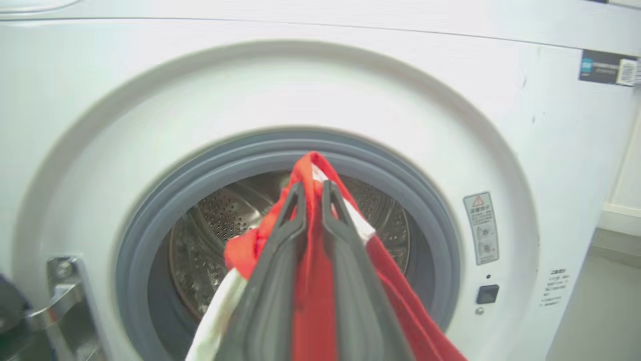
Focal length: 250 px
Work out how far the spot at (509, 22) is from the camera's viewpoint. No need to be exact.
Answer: Approximately 18 centimeters.
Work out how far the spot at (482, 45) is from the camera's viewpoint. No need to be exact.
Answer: Approximately 18 centimeters.
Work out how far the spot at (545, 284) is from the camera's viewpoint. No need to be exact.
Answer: Approximately 25 centimeters.
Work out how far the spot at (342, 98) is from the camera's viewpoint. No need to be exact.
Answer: Approximately 20 centimeters.
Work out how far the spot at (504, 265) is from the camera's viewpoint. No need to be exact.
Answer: Approximately 26 centimeters.
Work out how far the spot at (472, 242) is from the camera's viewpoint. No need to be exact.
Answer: Approximately 25 centimeters.
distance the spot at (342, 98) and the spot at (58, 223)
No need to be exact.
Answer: I get 26 centimeters.
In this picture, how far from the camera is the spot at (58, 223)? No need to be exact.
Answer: Roughly 20 centimeters from the viewpoint.
